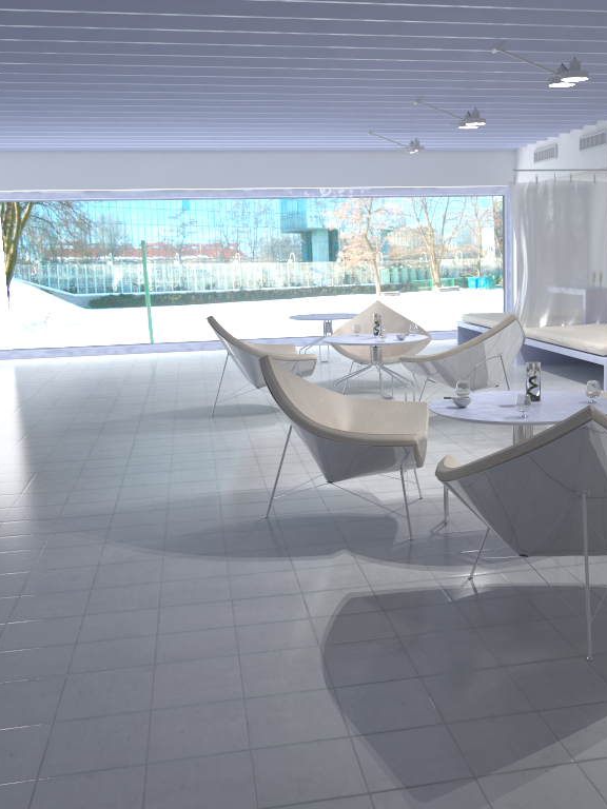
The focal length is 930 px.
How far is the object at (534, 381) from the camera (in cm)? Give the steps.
Opposite edges: (533, 361), (533, 401)
Actual size ≈ 17.5 cm
Apparent size = 401 - 361 = 40 px
Distance from the camera = focal length * actual size / apparent size = 930 * 17.5 / 40 = 406.9 cm
